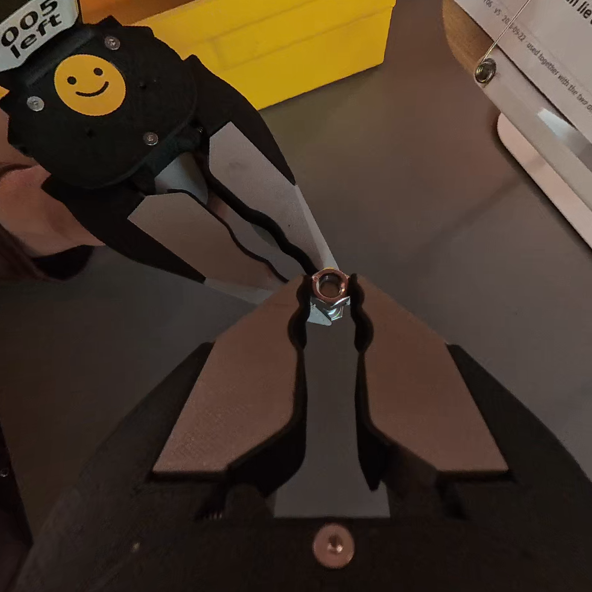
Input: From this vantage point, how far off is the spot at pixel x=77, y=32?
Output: 156mm
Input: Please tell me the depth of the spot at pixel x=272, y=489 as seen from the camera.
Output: 73mm
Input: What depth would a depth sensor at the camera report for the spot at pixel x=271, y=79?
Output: 290mm
